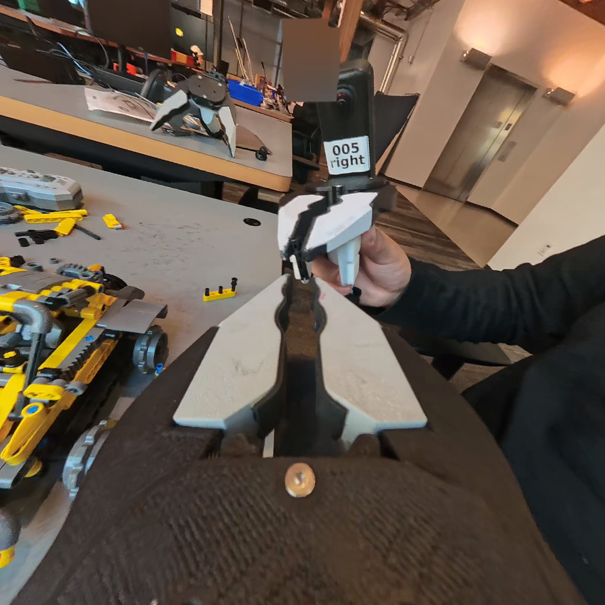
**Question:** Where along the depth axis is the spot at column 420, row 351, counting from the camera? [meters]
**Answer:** 0.405

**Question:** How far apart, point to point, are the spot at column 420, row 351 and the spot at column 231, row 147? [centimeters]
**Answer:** 52.8

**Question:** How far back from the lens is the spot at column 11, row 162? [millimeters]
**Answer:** 428

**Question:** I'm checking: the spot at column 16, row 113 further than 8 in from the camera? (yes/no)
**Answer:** Yes

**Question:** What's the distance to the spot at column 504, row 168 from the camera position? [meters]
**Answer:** 4.721

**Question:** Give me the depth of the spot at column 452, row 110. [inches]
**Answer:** 176.6

